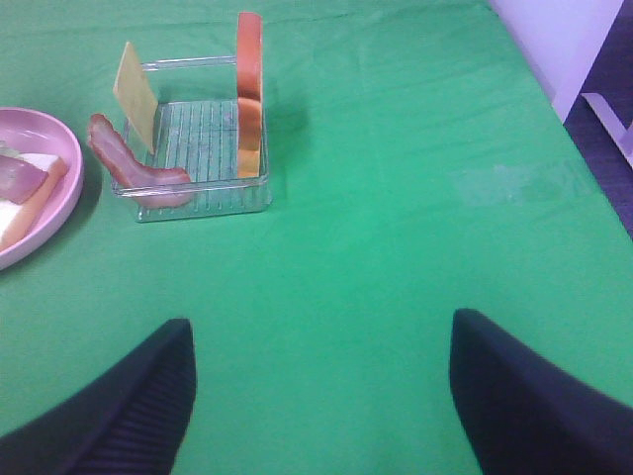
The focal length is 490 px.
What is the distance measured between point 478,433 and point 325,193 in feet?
1.226

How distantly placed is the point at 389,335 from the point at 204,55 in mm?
422

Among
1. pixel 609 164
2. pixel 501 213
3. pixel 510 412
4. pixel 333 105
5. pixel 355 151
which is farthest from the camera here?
pixel 609 164

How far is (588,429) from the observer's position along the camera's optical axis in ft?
0.228

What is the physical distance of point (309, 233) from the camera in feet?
1.451

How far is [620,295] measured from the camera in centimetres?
39.9

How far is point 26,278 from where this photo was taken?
416mm

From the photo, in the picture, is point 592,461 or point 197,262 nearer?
point 592,461

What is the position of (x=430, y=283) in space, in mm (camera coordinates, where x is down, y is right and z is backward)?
(52, 94, -408)

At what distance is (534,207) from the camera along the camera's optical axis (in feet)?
1.500

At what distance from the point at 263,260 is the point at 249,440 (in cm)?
14.5

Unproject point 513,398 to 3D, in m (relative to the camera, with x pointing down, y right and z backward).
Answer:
(0.032, 0.035, -0.089)

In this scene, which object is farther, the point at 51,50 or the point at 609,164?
the point at 609,164

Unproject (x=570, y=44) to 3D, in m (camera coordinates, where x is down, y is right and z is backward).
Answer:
(-0.203, 0.293, -0.577)

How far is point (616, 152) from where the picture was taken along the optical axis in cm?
128.3

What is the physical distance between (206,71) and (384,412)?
436 mm

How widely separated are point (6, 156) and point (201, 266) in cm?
22.1

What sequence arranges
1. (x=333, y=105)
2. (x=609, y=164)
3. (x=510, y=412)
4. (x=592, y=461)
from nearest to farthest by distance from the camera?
(x=592, y=461) < (x=510, y=412) < (x=333, y=105) < (x=609, y=164)

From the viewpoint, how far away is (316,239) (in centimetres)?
43.7

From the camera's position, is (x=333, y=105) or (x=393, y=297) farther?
(x=333, y=105)

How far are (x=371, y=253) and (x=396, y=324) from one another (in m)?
0.068

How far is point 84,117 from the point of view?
0.542 m

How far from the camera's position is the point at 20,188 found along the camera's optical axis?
17.28 inches
